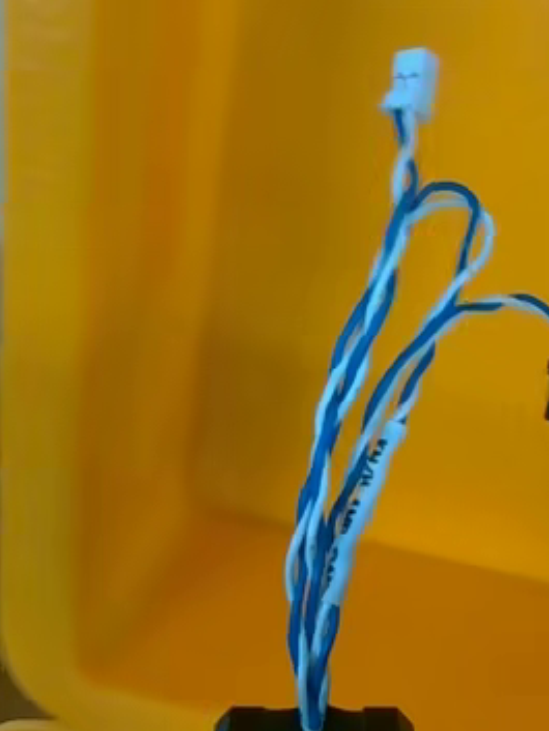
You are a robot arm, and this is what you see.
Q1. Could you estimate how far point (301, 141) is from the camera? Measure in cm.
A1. That's 18.5 centimetres.

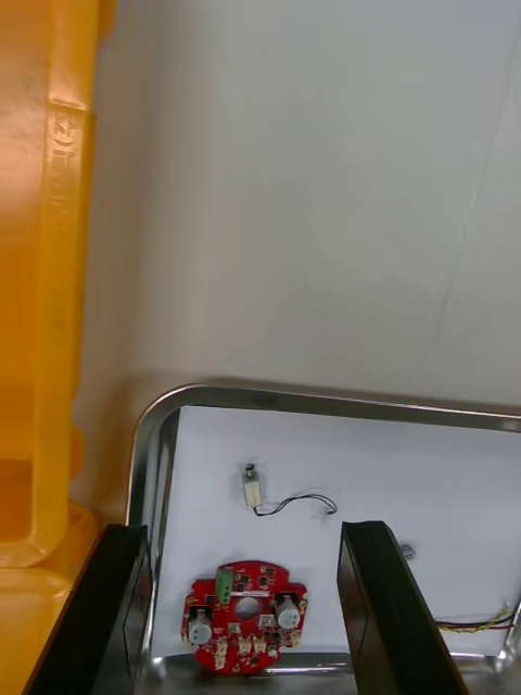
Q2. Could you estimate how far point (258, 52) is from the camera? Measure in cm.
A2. That's 22.7 centimetres.

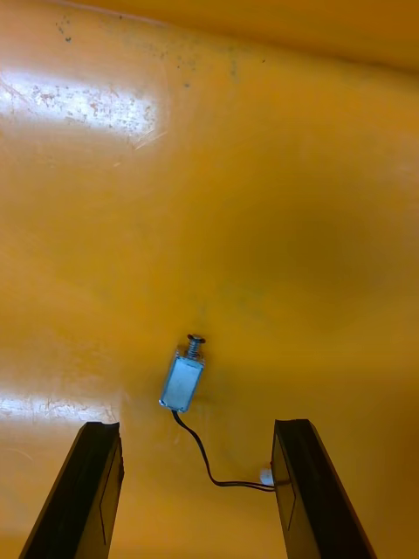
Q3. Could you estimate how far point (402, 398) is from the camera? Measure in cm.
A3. That's 13.8 centimetres.

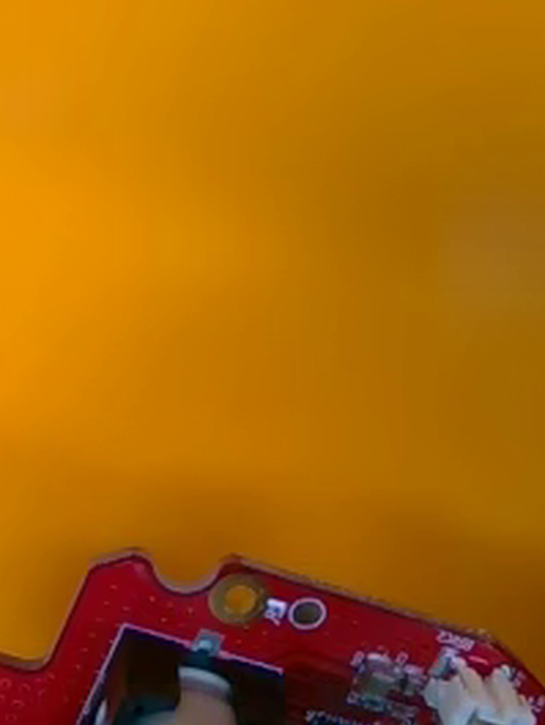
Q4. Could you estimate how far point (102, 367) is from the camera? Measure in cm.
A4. That's 13.3 centimetres.

